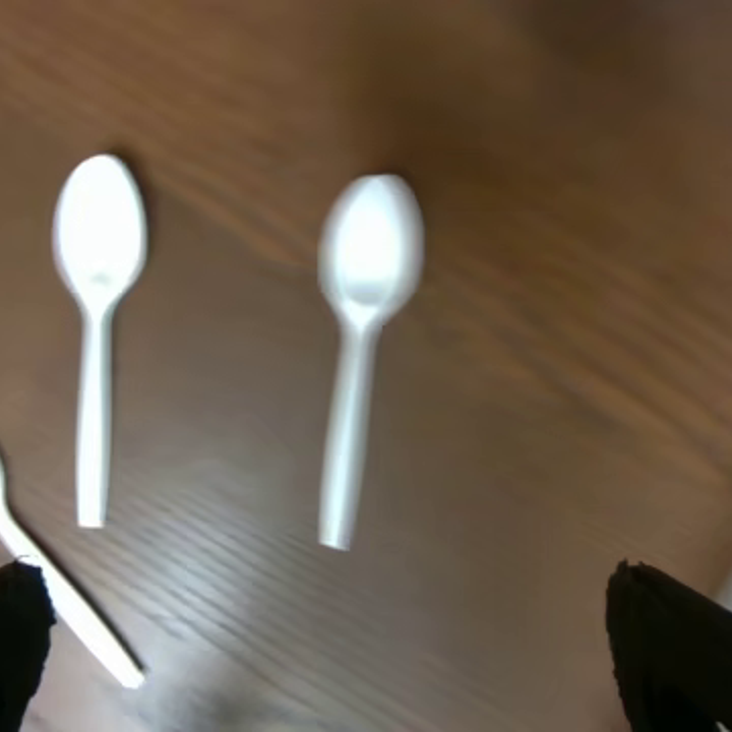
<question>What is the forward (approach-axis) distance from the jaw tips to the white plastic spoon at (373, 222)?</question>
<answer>22.7 centimetres</answer>
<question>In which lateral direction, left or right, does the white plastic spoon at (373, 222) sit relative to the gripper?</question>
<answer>right</answer>
